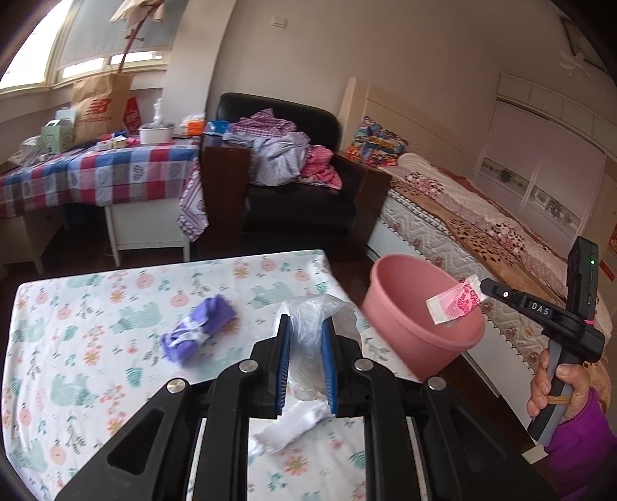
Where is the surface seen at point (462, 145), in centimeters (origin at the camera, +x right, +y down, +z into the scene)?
(177.8, -132.7, 203.6)

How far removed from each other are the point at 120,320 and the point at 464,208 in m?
1.390

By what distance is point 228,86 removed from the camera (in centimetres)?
111.3

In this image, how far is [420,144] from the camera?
1740mm

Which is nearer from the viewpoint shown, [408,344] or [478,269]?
[408,344]

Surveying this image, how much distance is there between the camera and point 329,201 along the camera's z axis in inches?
43.43

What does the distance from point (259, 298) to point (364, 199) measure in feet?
3.217

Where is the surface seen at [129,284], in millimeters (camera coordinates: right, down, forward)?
(-232, 30, 247)

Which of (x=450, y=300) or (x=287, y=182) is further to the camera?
(x=287, y=182)

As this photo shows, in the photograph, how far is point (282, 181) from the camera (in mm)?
996

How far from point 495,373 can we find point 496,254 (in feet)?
1.647

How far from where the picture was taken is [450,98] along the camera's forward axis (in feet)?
5.471

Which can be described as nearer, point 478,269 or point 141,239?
point 478,269

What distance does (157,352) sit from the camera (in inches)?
7.85

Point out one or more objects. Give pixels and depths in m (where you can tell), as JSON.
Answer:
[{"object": "white scrap", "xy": [289, 424], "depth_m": 0.182}, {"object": "floral table", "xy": [96, 308]}, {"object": "black armchair", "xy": [301, 192], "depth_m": 1.058}, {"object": "checked table", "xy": [96, 173]}, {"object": "bed", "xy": [482, 223], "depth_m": 0.953}, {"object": "crumpled clear plastic bag", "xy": [309, 312]}]

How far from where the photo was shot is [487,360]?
2.366 feet

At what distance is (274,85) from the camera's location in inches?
48.08

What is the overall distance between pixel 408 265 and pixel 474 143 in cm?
293.1
